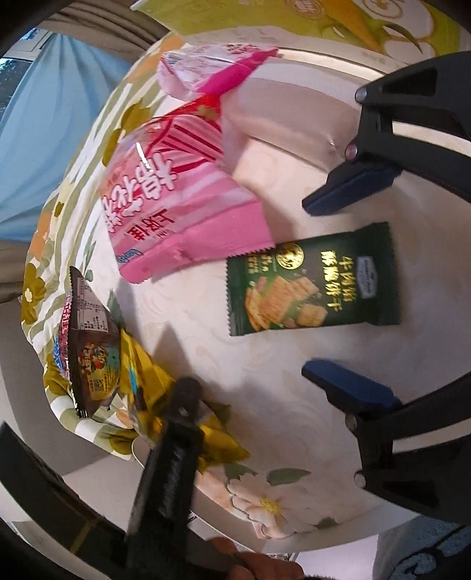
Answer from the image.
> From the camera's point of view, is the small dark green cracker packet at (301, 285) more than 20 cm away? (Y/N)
N
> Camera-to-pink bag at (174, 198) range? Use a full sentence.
The distance from the camera to the pink bag at (174, 198) is 8.4 cm.
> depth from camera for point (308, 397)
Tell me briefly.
Point (308, 397) sits 11.7 cm from the camera.
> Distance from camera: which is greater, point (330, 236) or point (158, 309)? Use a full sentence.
Out of point (330, 236) and point (158, 309), the one further from the camera is point (158, 309).
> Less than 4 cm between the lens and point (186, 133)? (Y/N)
N
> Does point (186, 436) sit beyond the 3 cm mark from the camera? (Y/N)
Y
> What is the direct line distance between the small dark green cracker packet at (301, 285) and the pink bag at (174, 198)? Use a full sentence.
The distance of the small dark green cracker packet at (301, 285) from the pink bag at (174, 198) is about 7.3 cm.
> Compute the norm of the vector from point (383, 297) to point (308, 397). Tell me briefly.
The distance separating point (383, 297) and point (308, 397) is roughly 7.0 cm.
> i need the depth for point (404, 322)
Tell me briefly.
Looking through the camera, point (404, 322) is about 9.2 cm away.
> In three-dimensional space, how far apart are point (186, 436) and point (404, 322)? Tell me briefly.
The estimated distance from point (404, 322) to point (186, 436) is 11.5 cm.
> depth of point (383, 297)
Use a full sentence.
As far as I can tell, point (383, 297) is 9.5 cm from the camera.
